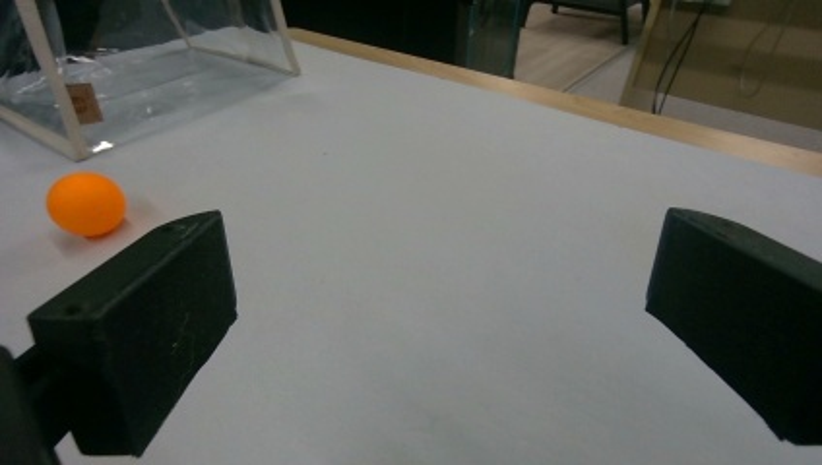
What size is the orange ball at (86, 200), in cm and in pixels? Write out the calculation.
Real span ≈ 3.8 cm
Edges: (86, 173), (86, 235)
Span in the image = 235 - 173 = 62 px
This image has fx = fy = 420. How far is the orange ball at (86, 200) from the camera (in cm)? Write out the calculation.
Depth = focal length · real span / span in the image = 420 · 3.8 / 62 = 25.7 cm
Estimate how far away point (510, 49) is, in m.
2.080
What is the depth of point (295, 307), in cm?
22.7
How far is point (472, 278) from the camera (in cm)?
24.4
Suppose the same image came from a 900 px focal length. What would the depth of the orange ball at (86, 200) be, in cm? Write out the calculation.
Depth = focal length · real span / span in the image = 900 · 3.8 / 62 = 55.2 cm
